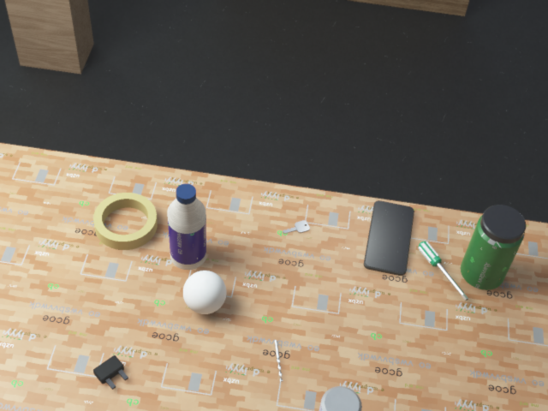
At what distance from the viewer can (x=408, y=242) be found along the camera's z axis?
1418mm

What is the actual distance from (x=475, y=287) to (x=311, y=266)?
0.27m

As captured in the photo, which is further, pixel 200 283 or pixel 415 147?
pixel 415 147

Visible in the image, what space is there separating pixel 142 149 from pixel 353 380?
4.435 feet

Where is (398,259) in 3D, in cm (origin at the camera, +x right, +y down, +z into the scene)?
(20.5, 8.9, 139.5)

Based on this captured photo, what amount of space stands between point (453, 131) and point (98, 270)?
149.4 cm

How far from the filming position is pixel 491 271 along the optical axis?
1.33 m

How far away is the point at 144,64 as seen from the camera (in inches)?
105.14

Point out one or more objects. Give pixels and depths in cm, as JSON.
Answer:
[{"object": "phone", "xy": [389, 238], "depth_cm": 142.1}, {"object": "key", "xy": [298, 228], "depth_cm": 143.1}]

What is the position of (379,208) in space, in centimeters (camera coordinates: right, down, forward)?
(18.2, 0.5, 146.1)

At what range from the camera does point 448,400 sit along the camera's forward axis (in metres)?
1.25

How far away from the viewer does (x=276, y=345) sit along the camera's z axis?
1286 mm

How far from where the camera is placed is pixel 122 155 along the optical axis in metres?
2.43

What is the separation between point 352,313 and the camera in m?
1.33

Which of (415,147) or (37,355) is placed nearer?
(37,355)

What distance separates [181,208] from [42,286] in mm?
265

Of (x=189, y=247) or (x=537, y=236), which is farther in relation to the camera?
(x=537, y=236)

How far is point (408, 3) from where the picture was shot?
114.24 inches
